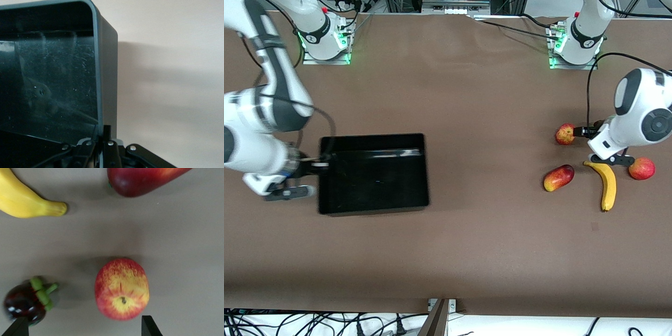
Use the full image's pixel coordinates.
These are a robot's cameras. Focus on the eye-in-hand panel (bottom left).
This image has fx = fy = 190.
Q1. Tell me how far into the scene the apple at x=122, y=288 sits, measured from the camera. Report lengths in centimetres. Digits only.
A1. 21.9

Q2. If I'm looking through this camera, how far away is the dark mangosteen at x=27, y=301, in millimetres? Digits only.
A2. 247

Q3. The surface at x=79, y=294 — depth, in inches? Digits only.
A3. 11.9

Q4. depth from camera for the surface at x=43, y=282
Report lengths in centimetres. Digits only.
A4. 28.6

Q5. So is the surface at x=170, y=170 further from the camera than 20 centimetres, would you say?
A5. No.

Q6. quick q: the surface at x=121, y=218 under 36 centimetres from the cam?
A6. Yes.

